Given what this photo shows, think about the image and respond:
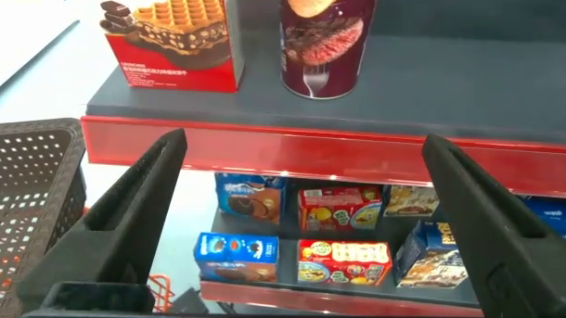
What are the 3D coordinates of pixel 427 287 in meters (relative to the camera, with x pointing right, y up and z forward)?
(0.233, -0.209, 0.490)

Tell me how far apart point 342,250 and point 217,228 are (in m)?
0.241

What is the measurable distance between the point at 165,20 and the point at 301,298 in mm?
462

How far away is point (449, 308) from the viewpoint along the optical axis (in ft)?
1.576

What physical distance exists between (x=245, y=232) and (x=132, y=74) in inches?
15.42

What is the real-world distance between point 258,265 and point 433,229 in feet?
0.853

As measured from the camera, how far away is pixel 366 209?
52.6 centimetres

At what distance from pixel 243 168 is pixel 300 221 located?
34.0cm

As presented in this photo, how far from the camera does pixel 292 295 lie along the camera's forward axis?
1.662ft

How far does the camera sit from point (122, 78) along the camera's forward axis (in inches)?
10.06

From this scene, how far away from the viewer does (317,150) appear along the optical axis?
22.6 cm

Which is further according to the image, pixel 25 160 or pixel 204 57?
pixel 25 160

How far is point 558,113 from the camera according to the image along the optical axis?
0.223 m

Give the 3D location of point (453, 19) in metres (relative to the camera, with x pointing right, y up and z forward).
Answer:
(0.177, 0.145, 0.315)

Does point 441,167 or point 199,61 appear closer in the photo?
point 441,167

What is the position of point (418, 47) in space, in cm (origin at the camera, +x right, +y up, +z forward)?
(12.4, 10.2, 28.0)

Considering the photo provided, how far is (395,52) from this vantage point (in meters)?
0.274

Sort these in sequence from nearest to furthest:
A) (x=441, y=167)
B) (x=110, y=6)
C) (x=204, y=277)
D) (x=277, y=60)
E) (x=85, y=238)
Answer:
1. (x=85, y=238)
2. (x=441, y=167)
3. (x=110, y=6)
4. (x=277, y=60)
5. (x=204, y=277)

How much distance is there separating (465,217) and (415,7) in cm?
30.8

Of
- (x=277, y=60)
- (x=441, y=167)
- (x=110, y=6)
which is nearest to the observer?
(x=441, y=167)

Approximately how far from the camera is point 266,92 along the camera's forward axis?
24.2cm

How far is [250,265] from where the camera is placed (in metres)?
0.470

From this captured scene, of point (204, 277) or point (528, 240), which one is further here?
point (204, 277)
